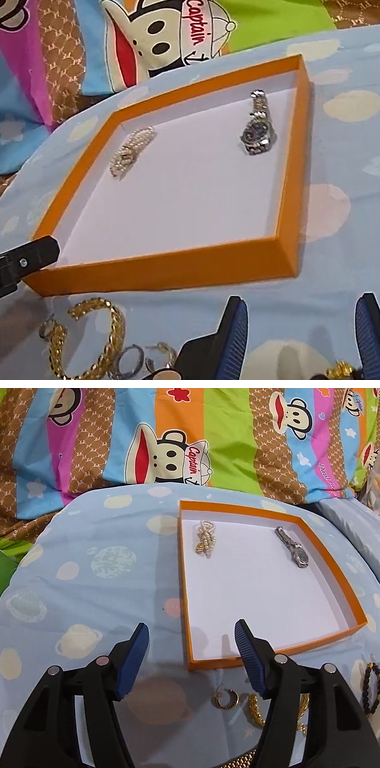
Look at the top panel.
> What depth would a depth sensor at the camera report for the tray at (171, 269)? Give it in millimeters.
195 mm
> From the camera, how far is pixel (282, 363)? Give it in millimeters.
148 mm
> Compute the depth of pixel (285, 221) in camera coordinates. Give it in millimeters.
179 mm
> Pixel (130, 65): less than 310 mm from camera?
nope
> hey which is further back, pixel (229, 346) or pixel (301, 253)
pixel (301, 253)
